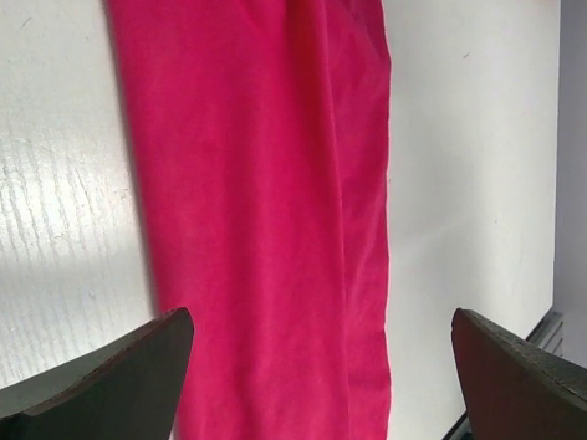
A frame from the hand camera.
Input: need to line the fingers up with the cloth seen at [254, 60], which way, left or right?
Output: left
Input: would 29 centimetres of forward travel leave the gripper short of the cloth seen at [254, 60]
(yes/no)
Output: no
